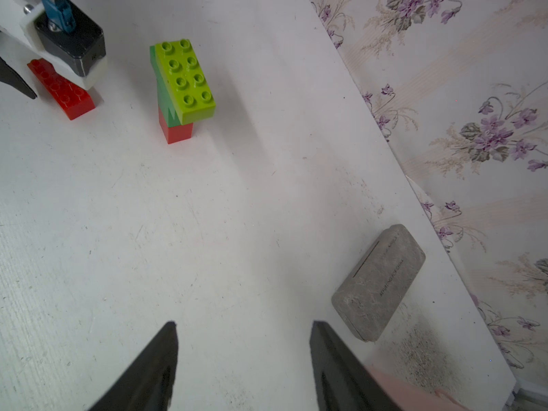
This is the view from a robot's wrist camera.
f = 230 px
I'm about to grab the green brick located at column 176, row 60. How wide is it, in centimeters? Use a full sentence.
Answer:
The real width of the green brick located at column 176, row 60 is roughly 3.4 centimeters.
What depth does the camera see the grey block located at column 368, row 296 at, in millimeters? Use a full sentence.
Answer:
From where the picture was taken, the grey block located at column 368, row 296 is about 305 millimeters away.
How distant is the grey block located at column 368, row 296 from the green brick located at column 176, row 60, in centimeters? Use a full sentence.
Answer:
In the real scene, the green brick located at column 176, row 60 and the grey block located at column 368, row 296 are separated by 33.8 centimeters, point to point.
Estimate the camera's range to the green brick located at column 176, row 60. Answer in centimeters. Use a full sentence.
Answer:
The green brick located at column 176, row 60 appears at a camera distance of 20.3 centimeters.
